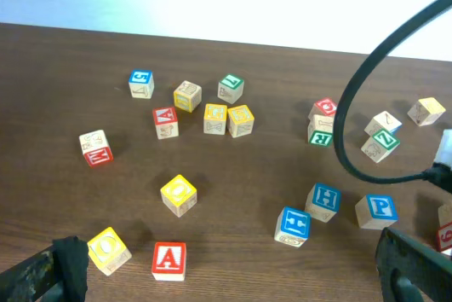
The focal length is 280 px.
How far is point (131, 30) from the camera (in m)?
0.548
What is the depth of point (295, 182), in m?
0.368
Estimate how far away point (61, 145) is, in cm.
38.0
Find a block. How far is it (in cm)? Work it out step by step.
Pixel: (110, 254)
Endpoints: (96, 236), (119, 267)
Size in pixels = √((119 − 96)² + (267 − 236)²) = 39 px
Physical size ≈ 4.1 cm
Depth = focal length × physical size / size in pixels = 280 × 4.1 / 39 = 29.4 cm
